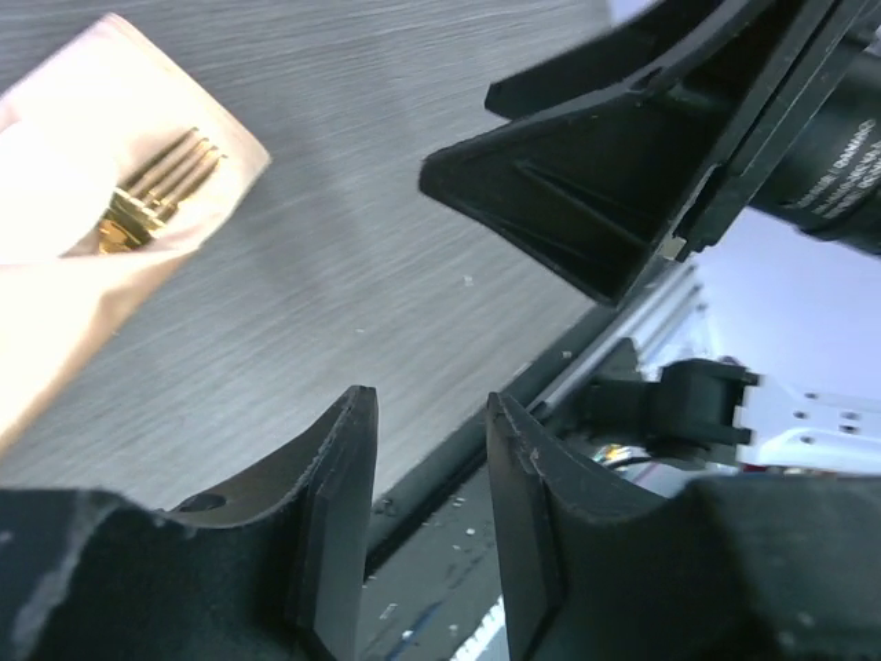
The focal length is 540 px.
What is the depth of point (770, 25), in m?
0.128
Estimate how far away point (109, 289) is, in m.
0.244
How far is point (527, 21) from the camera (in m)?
0.499
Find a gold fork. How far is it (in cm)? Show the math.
Position in the image: (147, 198)
Edges: (100, 251), (205, 136)
Apparent span = sqrt((205 - 100)**2 + (251 - 136)**2) = 156 px
Physical span ~ 7.6 cm
Depth = focal length * physical span / apparent span = 540 * 7.6 / 156 = 26.3 cm
